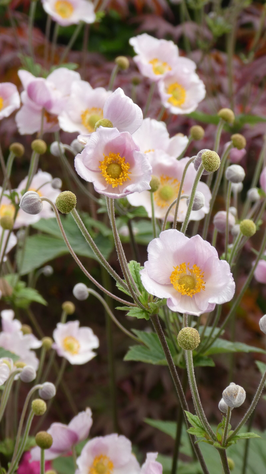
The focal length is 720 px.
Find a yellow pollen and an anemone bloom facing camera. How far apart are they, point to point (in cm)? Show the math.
Yellow pollen: pixel (187, 279), depth ≈ 47.9 cm
Anemone bloom facing camera: pixel (187, 273), depth ≈ 48.4 cm
Offset across the image ≈ 0.4 cm
Depth offset = 48.4 - 47.9 = 0.5 cm
Total distance = √(offset across the image² + depth offset²) = √(0.4² + 0.5²) = 0.6 cm
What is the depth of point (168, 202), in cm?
61.7
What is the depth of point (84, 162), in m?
0.457
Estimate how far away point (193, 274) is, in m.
0.480
